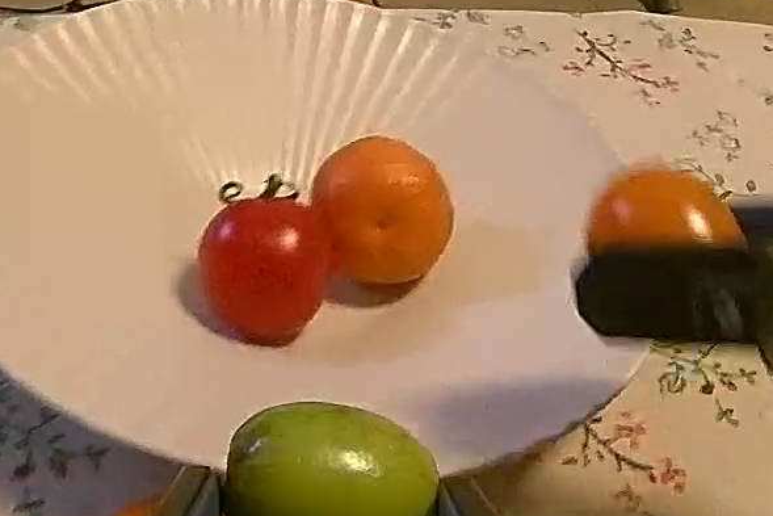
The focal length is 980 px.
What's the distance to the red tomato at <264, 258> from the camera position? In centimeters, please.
25.5 centimeters

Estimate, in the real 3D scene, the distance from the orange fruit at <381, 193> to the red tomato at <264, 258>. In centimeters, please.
3.8 centimeters

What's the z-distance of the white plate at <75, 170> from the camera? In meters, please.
0.285 meters

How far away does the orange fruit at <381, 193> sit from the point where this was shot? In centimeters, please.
26.8 centimeters

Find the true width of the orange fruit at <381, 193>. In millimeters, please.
35 millimeters

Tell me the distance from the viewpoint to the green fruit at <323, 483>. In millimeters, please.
142 millimeters

